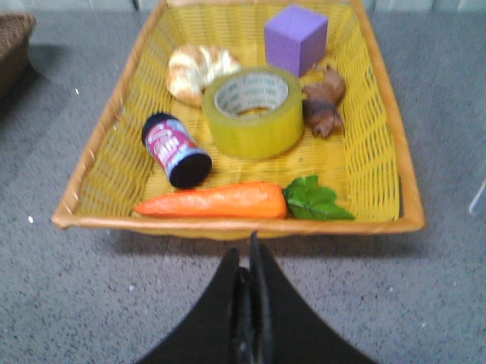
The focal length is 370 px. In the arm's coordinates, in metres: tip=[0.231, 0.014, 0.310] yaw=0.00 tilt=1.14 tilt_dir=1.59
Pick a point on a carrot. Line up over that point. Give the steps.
Carrot: at (254, 200)
Where the gripper would land: below the image
Offset right in the image: about -0.001 m
Offset up in the image: about 0.153 m
Image right, in the arm's axes = (cos(yaw), sin(yaw)) = (cos(0.00), sin(0.00)) = (1.000, 0.000)
Image up, in the arm's axes = (-sin(yaw), cos(yaw)) = (0.000, 1.000)
Move = offset right * image right + offset up * image up = -0.001 * (1.000, 0.000) + 0.153 * (0.000, 1.000) = (-0.001, 0.153) m
New position = tip + move = (0.231, 0.014) + (-0.001, 0.153) = (0.230, 0.167) m
Length of the move = sqrt((-0.001)^2 + 0.153^2) = 0.153 m
Lined up already (within 0.02 m)? 0.153 >= 0.02, so no
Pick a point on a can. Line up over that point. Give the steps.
Can: at (186, 163)
Where the gripper would land: below the image
Offset right in the image: about -0.064 m
Offset up in the image: about 0.200 m
Image right, in the arm's axes = (cos(yaw), sin(yaw)) = (cos(0.00), sin(0.00)) = (1.000, 0.000)
Image up, in the arm's axes = (-sin(yaw), cos(yaw)) = (0.000, 1.000)
Move = offset right * image right + offset up * image up = -0.064 * (1.000, 0.000) + 0.200 * (0.000, 1.000) = (-0.064, 0.200) m
New position = tip + move = (0.231, 0.014) + (-0.064, 0.200) = (0.167, 0.214) m
Length of the move = sqrt((-0.064)^2 + 0.200^2) = 0.210 m
Lined up already (within 0.02 m)? 0.210 >= 0.02, so no
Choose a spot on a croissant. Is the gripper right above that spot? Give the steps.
Croissant: at (194, 64)
Where the gripper would land: below the image
Offset right in the image: about -0.067 m
Offset up in the image: about 0.363 m
Image right, in the arm's axes = (cos(yaw), sin(yaw)) = (cos(0.00), sin(0.00)) = (1.000, 0.000)
Image up, in the arm's axes = (-sin(yaw), cos(yaw)) = (0.000, 1.000)
Move = offset right * image right + offset up * image up = -0.067 * (1.000, 0.000) + 0.363 * (0.000, 1.000) = (-0.067, 0.363) m
New position = tip + move = (0.231, 0.014) + (-0.067, 0.363) = (0.164, 0.377) m
Length of the move = sqrt((-0.067)^2 + 0.363^2) = 0.369 m
Lined up (within 0.02 m)? 0.369 >= 0.02, so no
